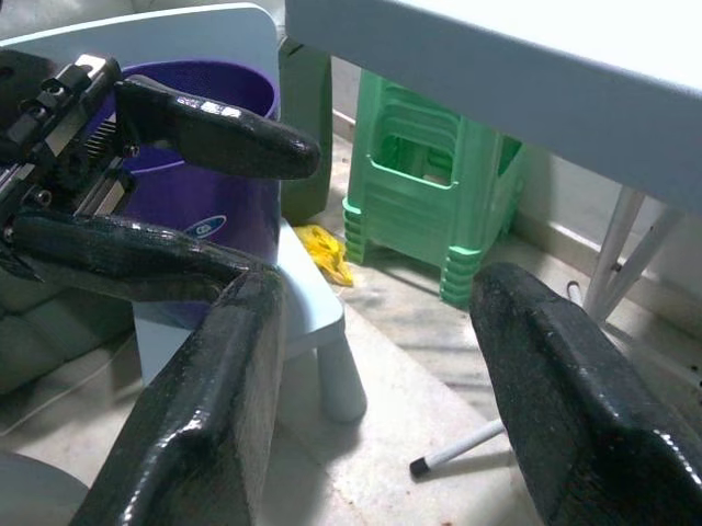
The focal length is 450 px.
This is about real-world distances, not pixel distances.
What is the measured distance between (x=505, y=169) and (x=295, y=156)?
2.828 ft

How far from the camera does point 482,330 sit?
0.10 m

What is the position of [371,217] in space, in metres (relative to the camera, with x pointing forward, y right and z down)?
(1.075, 0.050, -0.098)

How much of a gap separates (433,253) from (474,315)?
96.2 cm

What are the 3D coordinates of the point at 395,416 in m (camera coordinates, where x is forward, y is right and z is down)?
(0.862, 0.087, 0.306)

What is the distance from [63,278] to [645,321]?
3.815 ft

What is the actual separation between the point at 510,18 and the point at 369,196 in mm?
841

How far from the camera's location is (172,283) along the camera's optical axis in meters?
0.13

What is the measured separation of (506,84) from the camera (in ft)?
0.68

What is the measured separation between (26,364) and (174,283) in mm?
913

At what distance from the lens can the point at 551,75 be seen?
0.619ft

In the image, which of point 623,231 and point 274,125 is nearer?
point 274,125

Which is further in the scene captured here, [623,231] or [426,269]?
[426,269]

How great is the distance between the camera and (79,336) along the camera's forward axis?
34.24 inches

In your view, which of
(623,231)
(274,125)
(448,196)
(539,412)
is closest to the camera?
(539,412)

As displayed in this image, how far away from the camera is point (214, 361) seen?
65 mm

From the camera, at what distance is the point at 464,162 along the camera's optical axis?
821mm

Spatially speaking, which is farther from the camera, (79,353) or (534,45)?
(79,353)

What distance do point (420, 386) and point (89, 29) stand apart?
0.80m

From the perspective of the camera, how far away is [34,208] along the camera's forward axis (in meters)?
0.14

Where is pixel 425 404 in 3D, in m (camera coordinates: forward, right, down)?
(0.874, 0.146, 0.287)

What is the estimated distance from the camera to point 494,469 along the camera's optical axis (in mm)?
792

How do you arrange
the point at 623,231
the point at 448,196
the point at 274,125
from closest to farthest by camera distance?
the point at 274,125 < the point at 623,231 < the point at 448,196
